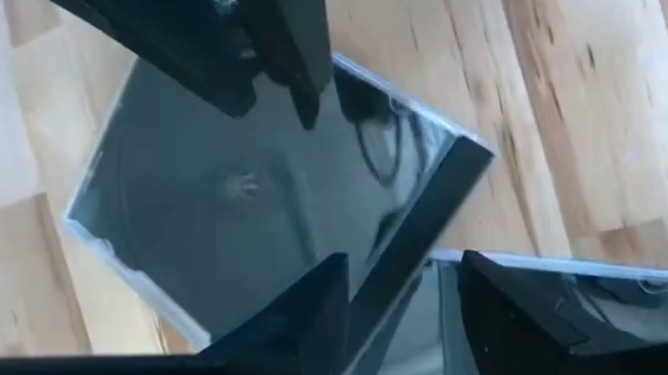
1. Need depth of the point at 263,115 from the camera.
16.3 centimetres
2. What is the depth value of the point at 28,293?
22.2 centimetres
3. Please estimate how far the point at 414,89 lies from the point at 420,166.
2.9 centimetres
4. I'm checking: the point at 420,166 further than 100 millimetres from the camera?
yes
